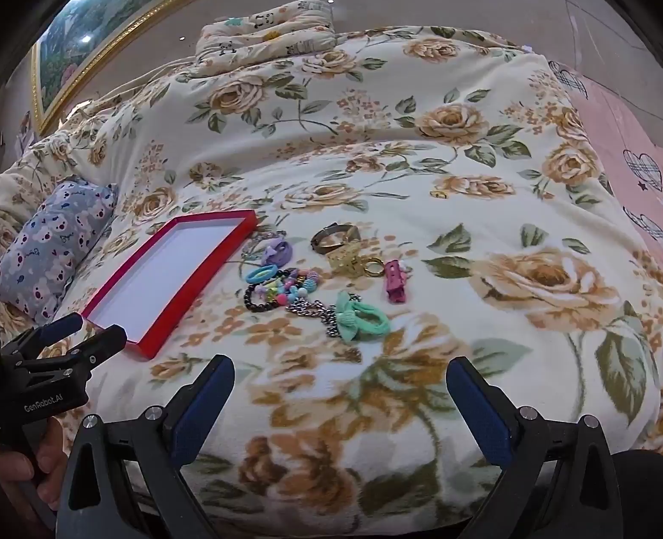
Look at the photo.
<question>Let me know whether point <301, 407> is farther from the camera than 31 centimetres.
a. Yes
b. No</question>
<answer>b</answer>
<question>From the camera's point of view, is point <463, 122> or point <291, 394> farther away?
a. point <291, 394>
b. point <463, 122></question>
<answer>b</answer>
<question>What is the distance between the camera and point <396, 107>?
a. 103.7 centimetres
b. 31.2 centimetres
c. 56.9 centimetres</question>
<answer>c</answer>
